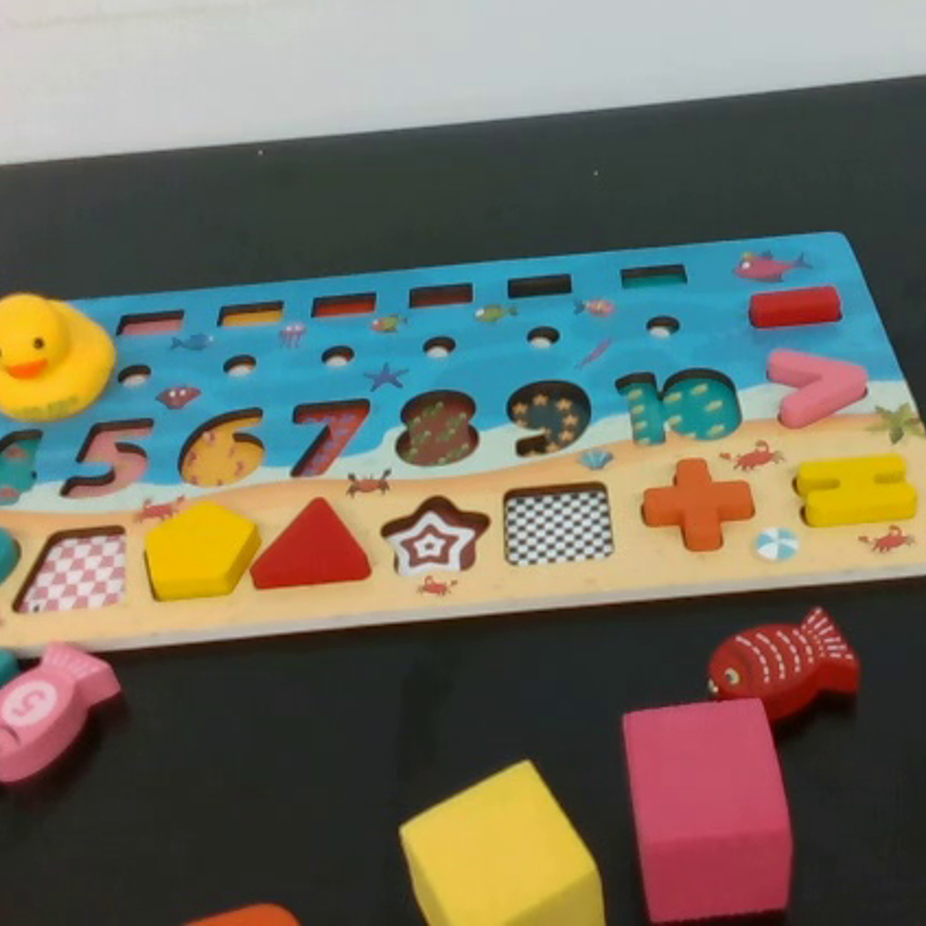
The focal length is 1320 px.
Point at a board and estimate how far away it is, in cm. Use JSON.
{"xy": [495, 406], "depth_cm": 50.7}
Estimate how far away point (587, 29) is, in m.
0.644
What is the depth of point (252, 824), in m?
0.384
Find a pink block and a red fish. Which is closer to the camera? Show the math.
Pink block: pixel (703, 767), depth ≈ 34.5 cm
Red fish: pixel (782, 664), depth ≈ 40.4 cm
Compare the depths: 34.5 < 40.4
Answer: pink block
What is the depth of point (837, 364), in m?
0.506
